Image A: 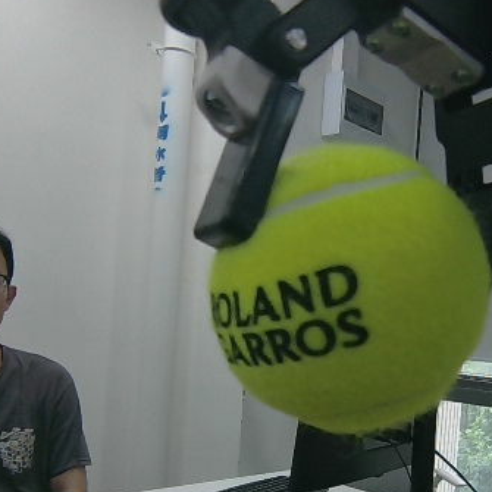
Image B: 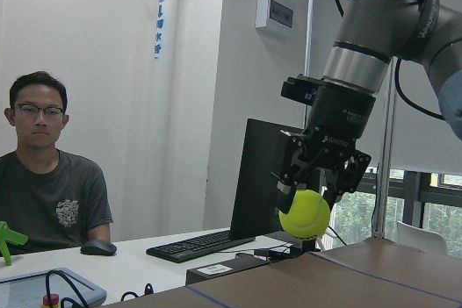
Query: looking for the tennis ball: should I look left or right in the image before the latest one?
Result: Right
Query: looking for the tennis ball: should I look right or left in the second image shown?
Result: Right
